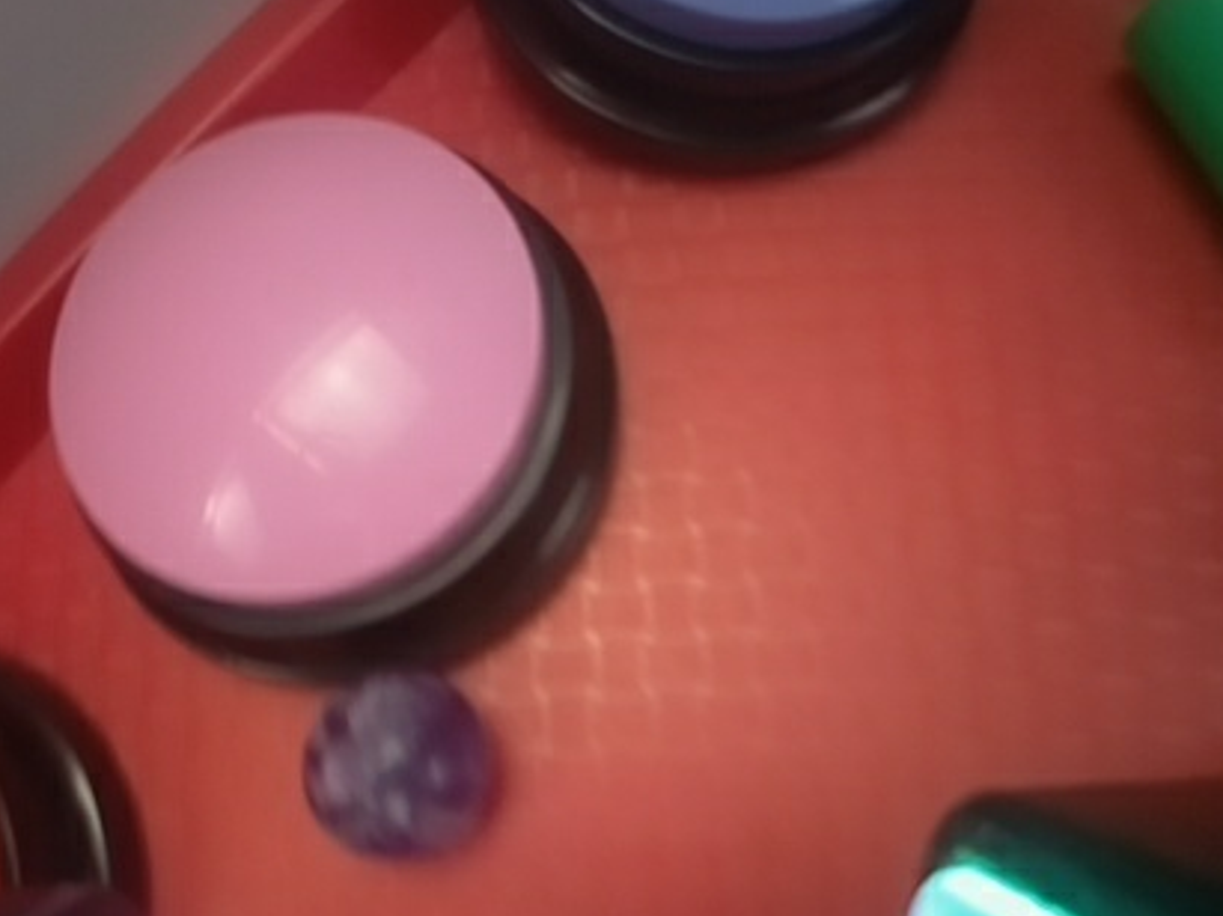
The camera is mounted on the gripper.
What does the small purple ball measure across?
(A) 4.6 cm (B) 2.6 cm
(B)
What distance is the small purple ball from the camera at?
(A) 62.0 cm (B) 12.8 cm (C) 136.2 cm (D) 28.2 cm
(B)
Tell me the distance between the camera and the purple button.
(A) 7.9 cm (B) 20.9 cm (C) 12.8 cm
(C)
